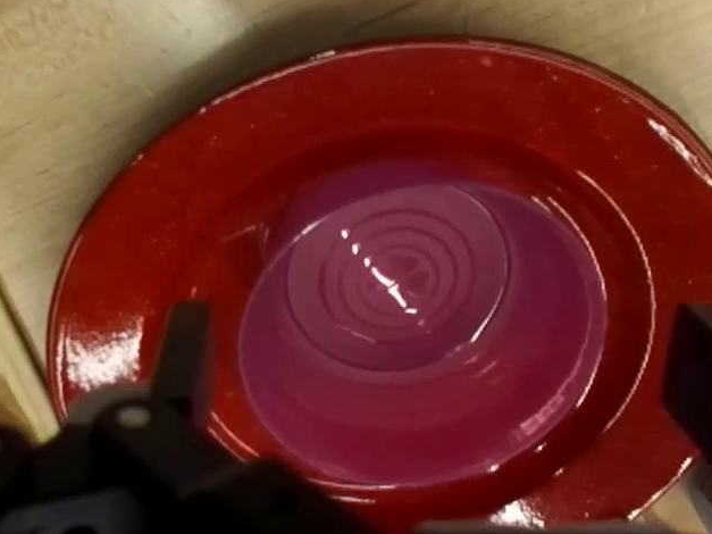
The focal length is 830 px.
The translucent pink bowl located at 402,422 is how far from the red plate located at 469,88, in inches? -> About 5.1 in, straight-line.
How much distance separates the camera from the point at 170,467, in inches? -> That's 4.0 in.
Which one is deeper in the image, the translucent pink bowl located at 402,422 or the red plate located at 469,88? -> It would be the translucent pink bowl.
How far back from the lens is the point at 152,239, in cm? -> Estimated at 26.6 cm.
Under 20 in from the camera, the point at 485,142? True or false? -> True.
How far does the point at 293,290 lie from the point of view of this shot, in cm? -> About 29.1 cm.
